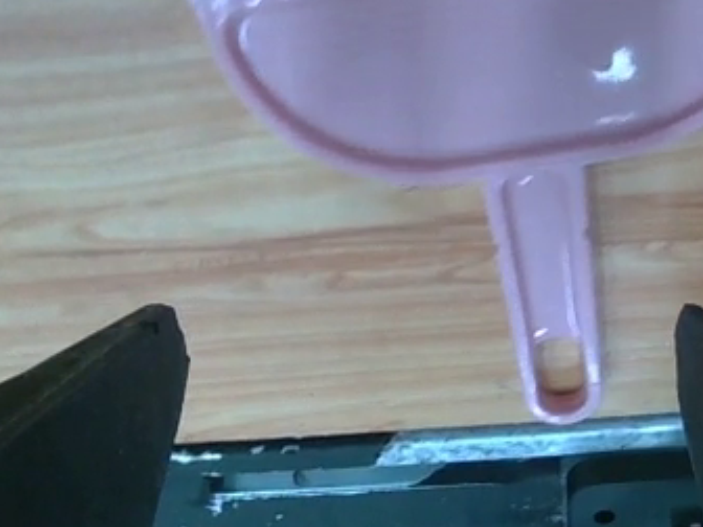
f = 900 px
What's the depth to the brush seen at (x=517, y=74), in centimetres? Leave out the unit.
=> 17.9
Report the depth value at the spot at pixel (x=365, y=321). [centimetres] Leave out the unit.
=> 22.9
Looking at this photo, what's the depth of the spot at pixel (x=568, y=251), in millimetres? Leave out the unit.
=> 209
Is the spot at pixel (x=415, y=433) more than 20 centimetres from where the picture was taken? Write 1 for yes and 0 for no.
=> 1
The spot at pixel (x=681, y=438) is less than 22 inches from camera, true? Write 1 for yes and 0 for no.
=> 1
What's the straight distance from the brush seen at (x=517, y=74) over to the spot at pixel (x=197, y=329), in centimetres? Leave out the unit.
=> 10.8
